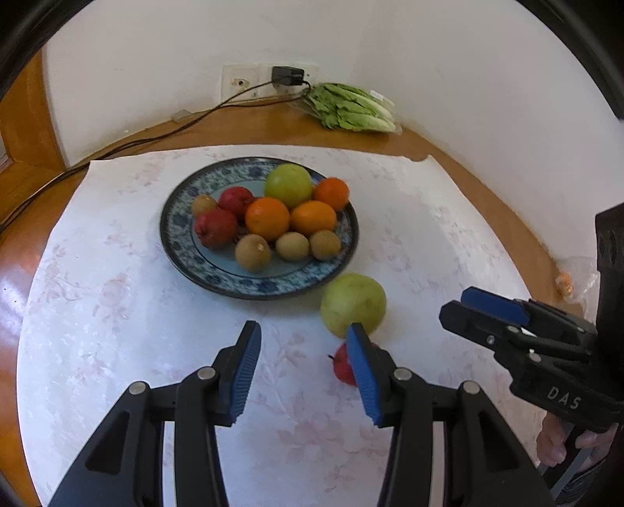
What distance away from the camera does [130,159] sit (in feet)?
0.827

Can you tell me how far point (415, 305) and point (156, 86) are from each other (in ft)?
1.650

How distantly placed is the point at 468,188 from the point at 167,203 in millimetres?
532

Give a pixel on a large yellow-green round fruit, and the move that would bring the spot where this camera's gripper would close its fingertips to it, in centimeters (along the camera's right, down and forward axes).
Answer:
(353, 303), offset (3.2, -1.3, 1.3)

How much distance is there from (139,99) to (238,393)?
0.461 meters

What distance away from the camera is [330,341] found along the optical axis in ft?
0.540

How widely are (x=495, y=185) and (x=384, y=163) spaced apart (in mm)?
374

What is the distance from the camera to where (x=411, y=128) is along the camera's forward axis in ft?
1.726

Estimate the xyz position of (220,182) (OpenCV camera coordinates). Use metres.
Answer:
(-0.084, -0.089, 0.229)

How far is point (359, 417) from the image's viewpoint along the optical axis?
135 mm

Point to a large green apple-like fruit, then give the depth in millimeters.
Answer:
(289,185), 194 millimeters

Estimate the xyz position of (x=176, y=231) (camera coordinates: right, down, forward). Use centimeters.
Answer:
(-10.4, -3.0, 17.9)

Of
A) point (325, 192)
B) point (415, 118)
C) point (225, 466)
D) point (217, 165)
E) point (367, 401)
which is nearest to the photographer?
point (367, 401)

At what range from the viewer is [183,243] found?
0.176 metres

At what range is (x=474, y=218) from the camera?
29.8cm

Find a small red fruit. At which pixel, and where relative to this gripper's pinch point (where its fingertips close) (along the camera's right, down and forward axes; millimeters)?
[343,367], offset (26, 25, 4)

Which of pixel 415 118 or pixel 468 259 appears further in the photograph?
pixel 415 118

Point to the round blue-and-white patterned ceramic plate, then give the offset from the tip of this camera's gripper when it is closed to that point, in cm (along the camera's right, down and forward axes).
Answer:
(183, 250), offset (-9.2, -4.8, 4.1)

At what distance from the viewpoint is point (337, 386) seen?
5.74 inches

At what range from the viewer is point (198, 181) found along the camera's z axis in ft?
0.708

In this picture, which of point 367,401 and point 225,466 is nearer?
point 367,401
